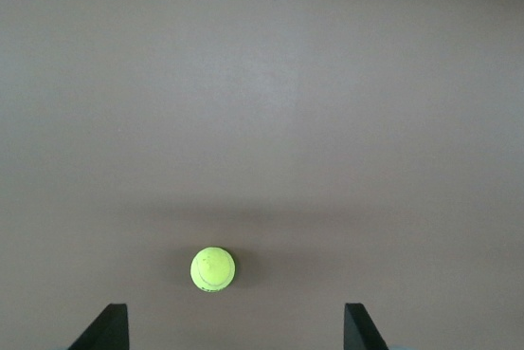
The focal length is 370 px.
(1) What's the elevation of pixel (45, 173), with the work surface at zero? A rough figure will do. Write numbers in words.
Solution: Zero centimetres
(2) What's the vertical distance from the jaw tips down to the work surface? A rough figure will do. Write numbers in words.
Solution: Forty-one centimetres
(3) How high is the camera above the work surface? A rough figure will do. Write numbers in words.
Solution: Fifty-seven centimetres
